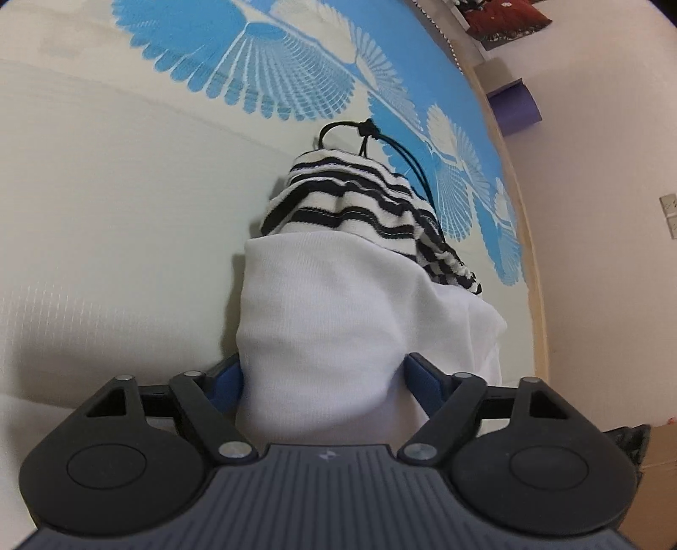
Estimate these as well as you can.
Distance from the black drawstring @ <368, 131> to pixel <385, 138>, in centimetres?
3.5 centimetres.
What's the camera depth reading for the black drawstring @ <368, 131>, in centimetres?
28.3 centimetres.
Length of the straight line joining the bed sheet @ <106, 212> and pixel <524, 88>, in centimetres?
145.0 centimetres.
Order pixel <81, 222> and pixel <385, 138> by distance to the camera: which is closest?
Pixel <81, 222>.
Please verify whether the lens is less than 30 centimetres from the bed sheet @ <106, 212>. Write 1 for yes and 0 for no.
1
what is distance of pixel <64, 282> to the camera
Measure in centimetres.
9.4 centimetres.
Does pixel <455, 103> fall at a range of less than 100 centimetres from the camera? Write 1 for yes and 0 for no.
1
